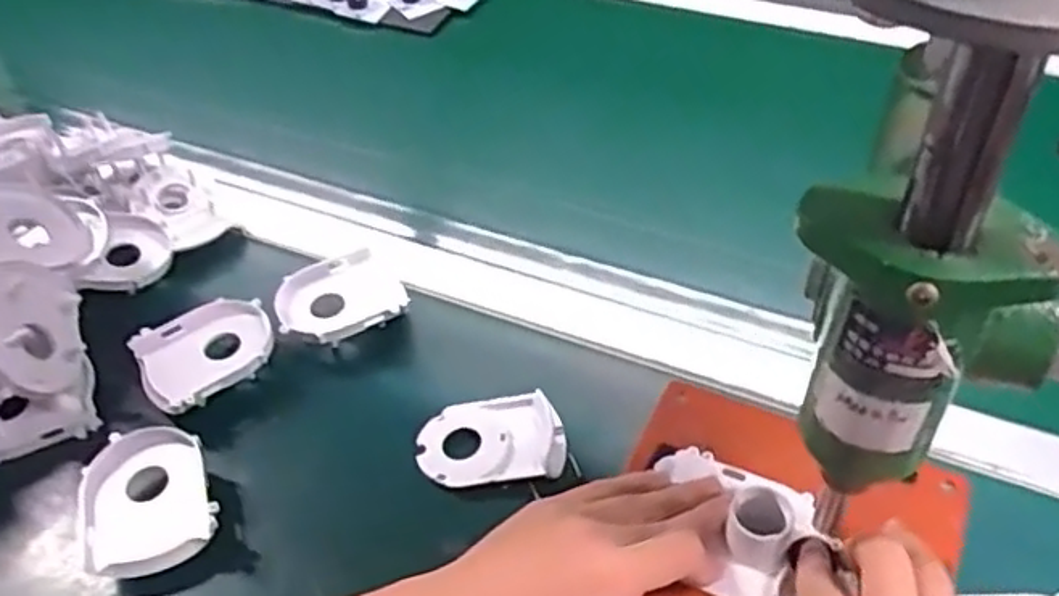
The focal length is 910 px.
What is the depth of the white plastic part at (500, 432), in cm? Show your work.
Endpoints: (417, 447), (565, 431)
Actual size: about 8.7 cm
Apparent size = sqrt((565 - 417)^2 + (447 - 431)^2) = 149 px
Distance from the camera = focal length * actual size / apparent size = 910 * 8.7 / 149 = 53.1 cm
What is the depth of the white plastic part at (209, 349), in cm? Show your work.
Endpoints: (140, 379), (271, 327)
Actual size: about 8.9 cm
Apparent size = sqrt((271 - 140)^2 + (379 - 327)^2) = 141 px
Distance from the camera = focal length * actual size / apparent size = 910 * 8.9 / 141 = 57.4 cm
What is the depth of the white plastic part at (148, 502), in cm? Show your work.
Endpoints: (147, 426), (147, 576)
Actual size: about 8.2 cm
Apparent size = 576 - 426 = 150 px
Distance from the camera = focal length * actual size / apparent size = 910 * 8.2 / 150 = 49.7 cm
